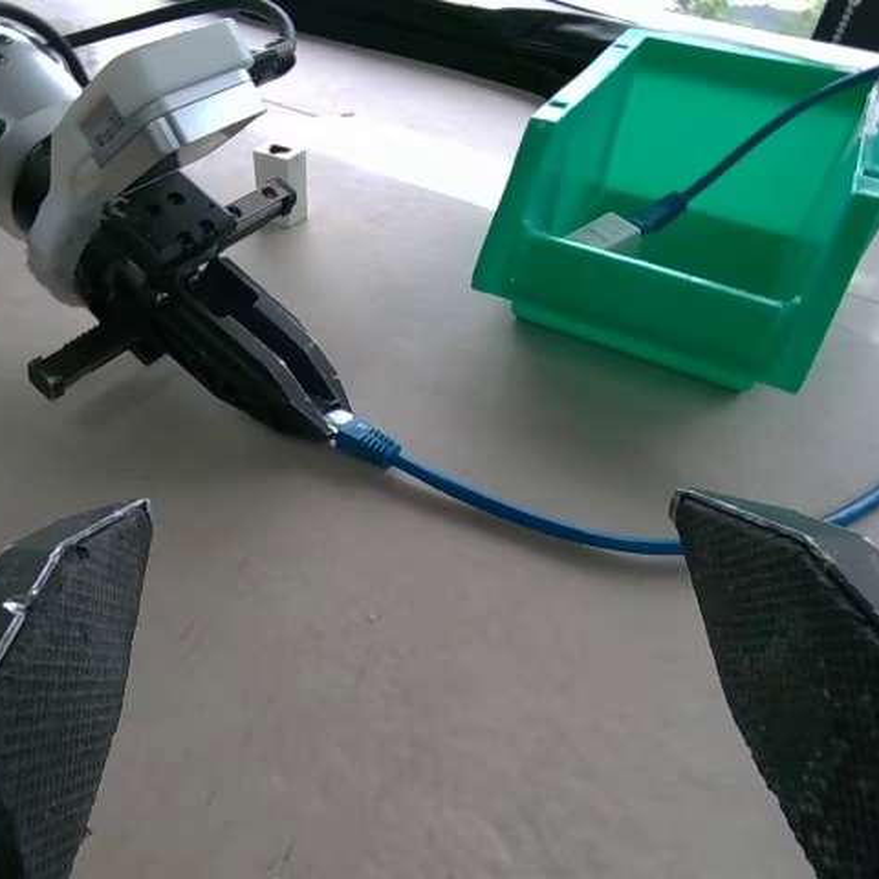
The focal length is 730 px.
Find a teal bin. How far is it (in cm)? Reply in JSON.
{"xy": [727, 297], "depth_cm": 25.9}
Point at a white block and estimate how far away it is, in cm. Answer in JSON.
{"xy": [275, 160], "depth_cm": 35.5}
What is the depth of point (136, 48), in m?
0.200
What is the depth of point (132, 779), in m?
0.173
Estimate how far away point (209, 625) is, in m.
0.202
